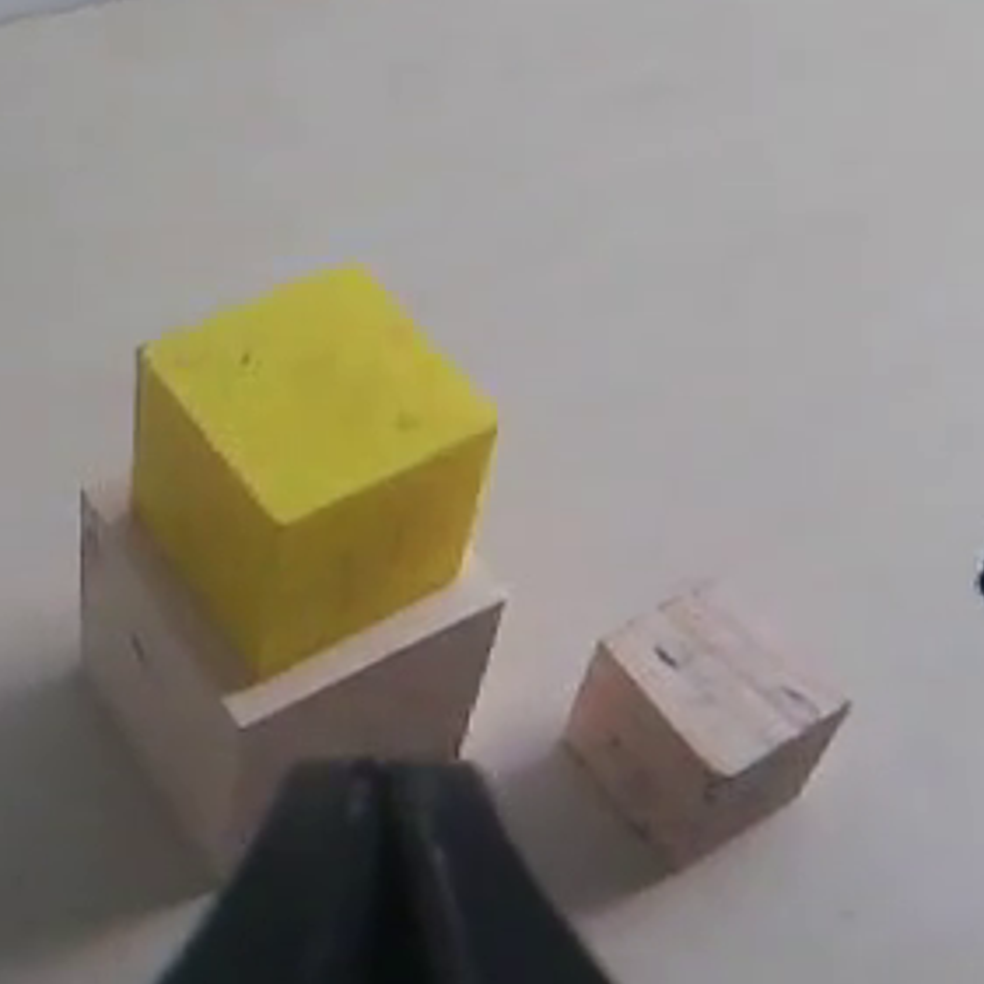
1. From the camera's perspective, is 'to the left of the smallest cube located at column 702, row 733' a wrong description of where the yellow cube located at column 309, row 446 is?
no
2. Someone sees this photo reflected in a mirror. Which half, right or left, should they look at to find the large cube located at column 218, row 737?
right
3. If the large cube located at column 218, row 737 started tipping sideways toward the smallest cube located at column 702, row 733, which side of the large cube located at column 218, row 737, right or left as the camera sees it, would need a brace?
right
4. Measuring in pixels up from the bottom edge of the photo, is the yellow cube located at column 309, row 446 at a greater height than the large cube located at column 218, row 737?
yes
